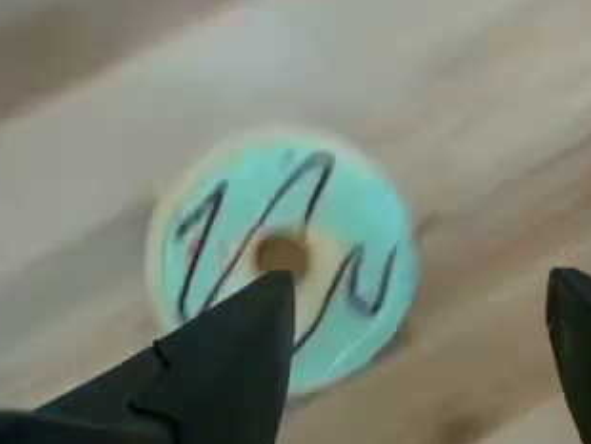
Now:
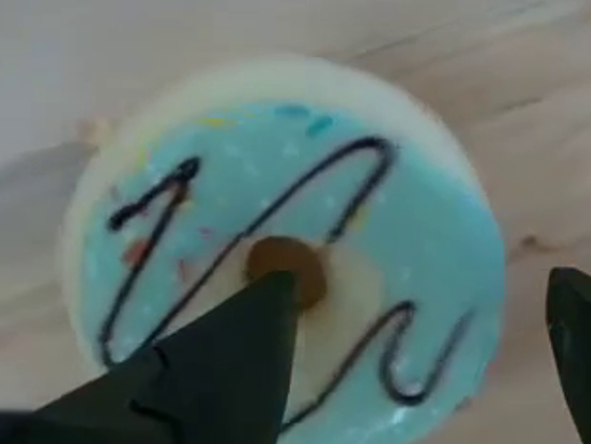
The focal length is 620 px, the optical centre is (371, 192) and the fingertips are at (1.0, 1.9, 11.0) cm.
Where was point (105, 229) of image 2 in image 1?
[175, 237]
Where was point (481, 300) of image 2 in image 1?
[398, 242]
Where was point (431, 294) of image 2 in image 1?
[369, 242]
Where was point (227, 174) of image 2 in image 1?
[241, 190]
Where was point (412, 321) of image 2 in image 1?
[361, 261]
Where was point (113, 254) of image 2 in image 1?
[181, 252]
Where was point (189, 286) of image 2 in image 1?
[229, 263]
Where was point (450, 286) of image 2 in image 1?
[378, 236]
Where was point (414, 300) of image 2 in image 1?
[360, 245]
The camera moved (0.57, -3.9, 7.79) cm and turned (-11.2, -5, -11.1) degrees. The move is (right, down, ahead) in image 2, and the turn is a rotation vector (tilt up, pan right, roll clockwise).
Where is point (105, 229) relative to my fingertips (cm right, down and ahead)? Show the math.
Match in image 1: (175, 237)
Lens distortion: small
With the camera's turn undone = (175, 237) rotated by (11.2, 5, 11.1) degrees = (238, 83)
Shift in y = 83 - 229 = -146 px
Pixels from centre = 83 - 192 = -109 px
Depth = (focal length · move down - pixels from centre · move ahead) / shift = (620 · (-3.9) - (-109) · 7.79) / (-146) = (-2418 - (-849.11)) / (-146) = -1568.89 / (-146) = 10.7 cm
Right of the camera = (x - centre x) · depth / focal length = (105 - 371) · 10.7 / 620 = -4.6 cm
Down from the camera = (y - centre y) · depth / focal length = (229 - 192) · 10.7 / 620 = 0.6 cm
Offset = (right, down, depth) - fingertips = (-4.6, 0.6, 10.7) - (1.0, 1.9, 11.0) = (-5.6, -1.3, -0.3) cm
If I closed now, would that point be between the fingertips? no
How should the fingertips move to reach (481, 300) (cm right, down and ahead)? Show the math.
Match in image 1: (398, 242)
Lens distortion: small
With the camera's turn undone = (398, 242) rotated by (11.2, 5, 11.1) degrees = (454, 131)
Shift in y = 131 - 300 = -169 px
Pixels from centre = 131 - 192 = -61 px
Depth = (focal length · move down - pixels from centre · move ahead) / shift = (620 · (-3.9) - (-61) · 7.79) / (-169) = (-2418 - (-475.19)) / (-169) = -1942.81 / (-169) = 11.5 cm
Right of the camera = (x - centre x) · depth / focal length = (481 - 371) · 11.5 / 620 = 2.0 cm
Down from the camera = (y - centre y) · depth / focal length = (300 - 192) · 11.5 / 620 = 2.0 cm
Offset = (right, down, depth) - fingertips = (2.0, 2.0, 11.5) - (1.0, 1.9, 11.0) = (1.0, 0.1, 0.5) cm
If I closed now, would that point be between the fingertips? yes
